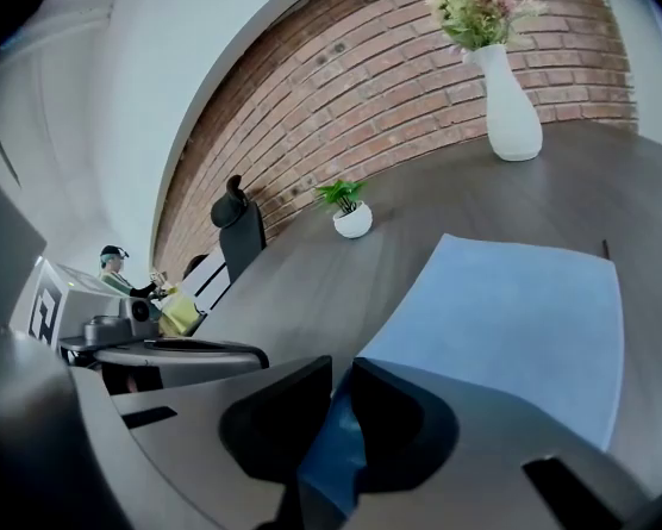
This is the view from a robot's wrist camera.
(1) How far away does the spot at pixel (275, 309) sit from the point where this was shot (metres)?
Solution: 0.263 m
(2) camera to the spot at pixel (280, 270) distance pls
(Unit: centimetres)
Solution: 37.1 cm
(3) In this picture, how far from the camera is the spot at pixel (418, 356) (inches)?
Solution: 4.3 in
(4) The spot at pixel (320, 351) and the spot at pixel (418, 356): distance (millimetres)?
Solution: 86 mm
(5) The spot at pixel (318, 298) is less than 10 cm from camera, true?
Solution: No
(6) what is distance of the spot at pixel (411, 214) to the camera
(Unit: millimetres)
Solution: 252 mm
